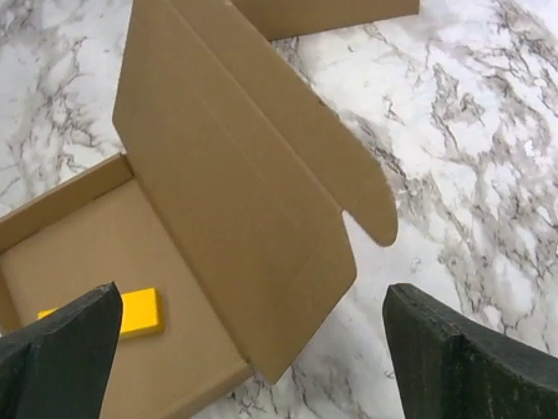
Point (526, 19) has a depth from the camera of 0.455 meters.
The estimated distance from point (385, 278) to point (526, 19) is 0.290 meters.
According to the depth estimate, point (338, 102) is 0.431 meters from the camera.
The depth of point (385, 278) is 0.347 meters.
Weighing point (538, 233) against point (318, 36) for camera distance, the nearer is point (538, 233).
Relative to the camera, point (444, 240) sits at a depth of 0.357 meters.
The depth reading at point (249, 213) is 0.270 meters.
